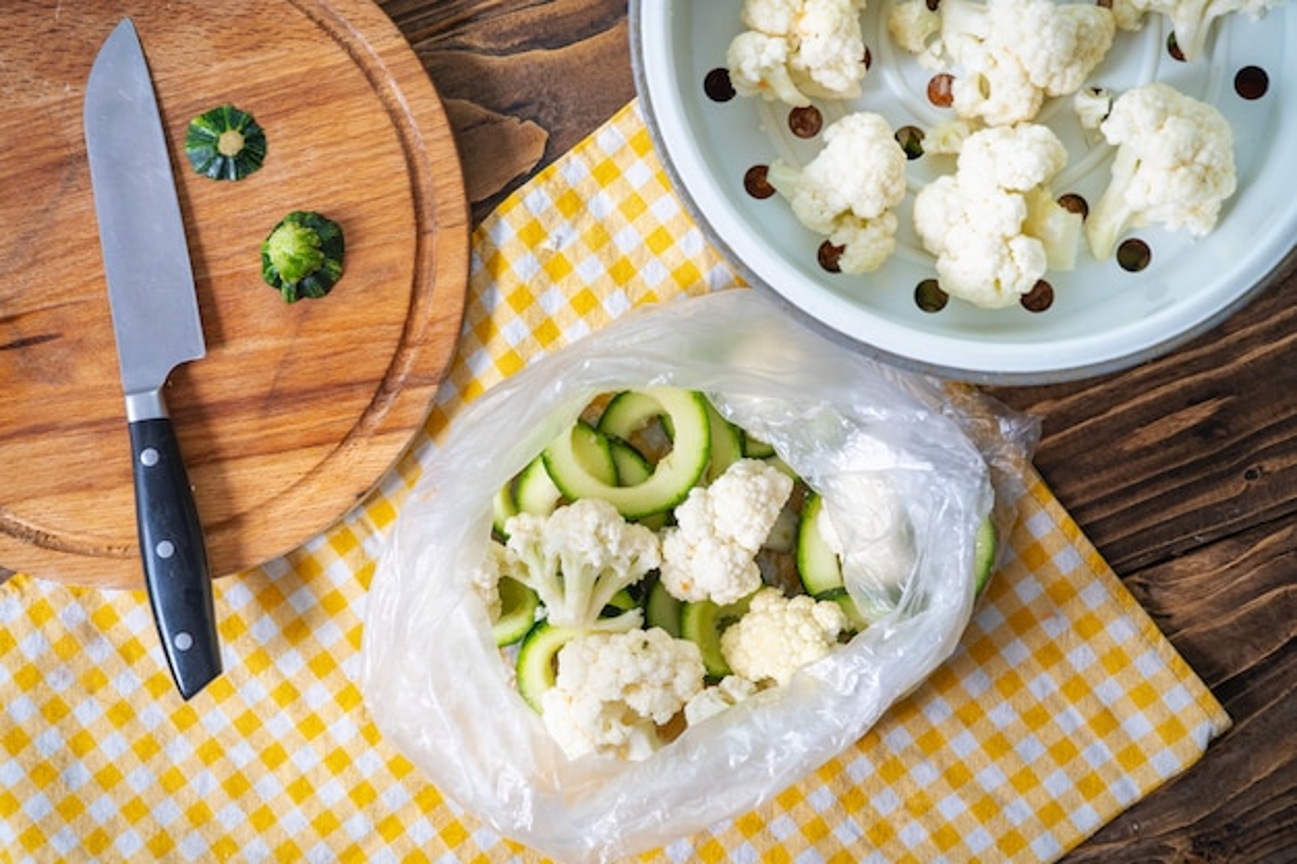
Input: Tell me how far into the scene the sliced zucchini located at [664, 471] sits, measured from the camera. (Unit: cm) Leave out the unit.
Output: 85.8
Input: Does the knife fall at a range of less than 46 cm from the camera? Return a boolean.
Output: false
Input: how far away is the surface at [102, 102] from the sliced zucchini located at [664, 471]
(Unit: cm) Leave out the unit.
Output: 29.0
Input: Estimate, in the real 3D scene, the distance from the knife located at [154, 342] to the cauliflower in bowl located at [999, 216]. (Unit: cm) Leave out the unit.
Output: 36.3
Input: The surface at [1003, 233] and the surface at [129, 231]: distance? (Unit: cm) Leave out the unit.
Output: 37.1
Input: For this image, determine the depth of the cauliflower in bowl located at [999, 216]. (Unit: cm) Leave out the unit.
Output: 79.1
